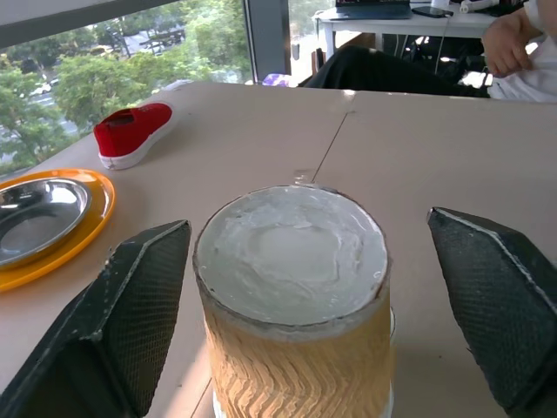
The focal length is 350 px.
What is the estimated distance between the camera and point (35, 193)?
16.56 inches

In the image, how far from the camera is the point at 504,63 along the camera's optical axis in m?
0.798

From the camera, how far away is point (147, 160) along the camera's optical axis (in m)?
0.523

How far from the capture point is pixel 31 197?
0.417 metres

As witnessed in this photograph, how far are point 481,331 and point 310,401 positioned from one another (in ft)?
0.185

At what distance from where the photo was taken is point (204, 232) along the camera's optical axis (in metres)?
0.106

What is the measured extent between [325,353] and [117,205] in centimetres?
40.3

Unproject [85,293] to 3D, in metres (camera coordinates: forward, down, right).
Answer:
(0.063, 0.015, -0.036)

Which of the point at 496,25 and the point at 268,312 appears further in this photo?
the point at 496,25

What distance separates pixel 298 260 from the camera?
0.094 metres

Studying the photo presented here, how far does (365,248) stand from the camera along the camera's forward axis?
0.310ft

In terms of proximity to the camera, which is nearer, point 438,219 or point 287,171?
point 438,219

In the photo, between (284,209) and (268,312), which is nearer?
(268,312)

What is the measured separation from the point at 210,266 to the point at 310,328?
32 millimetres

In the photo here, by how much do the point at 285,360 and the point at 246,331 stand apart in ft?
0.051

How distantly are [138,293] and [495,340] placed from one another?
0.241 feet

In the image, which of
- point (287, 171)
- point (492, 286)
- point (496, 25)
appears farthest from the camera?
point (496, 25)

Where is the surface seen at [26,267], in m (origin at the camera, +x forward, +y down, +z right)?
(0.335, 0.057, -0.253)

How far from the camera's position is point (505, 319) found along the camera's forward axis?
0.067 metres

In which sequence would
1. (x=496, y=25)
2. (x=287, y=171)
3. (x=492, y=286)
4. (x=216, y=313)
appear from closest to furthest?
(x=492, y=286), (x=216, y=313), (x=287, y=171), (x=496, y=25)

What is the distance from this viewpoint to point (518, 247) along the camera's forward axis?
2.65 inches

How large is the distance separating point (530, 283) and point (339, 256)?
0.044 metres

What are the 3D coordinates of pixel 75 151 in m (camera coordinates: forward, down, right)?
(0.570, -0.101, -0.346)
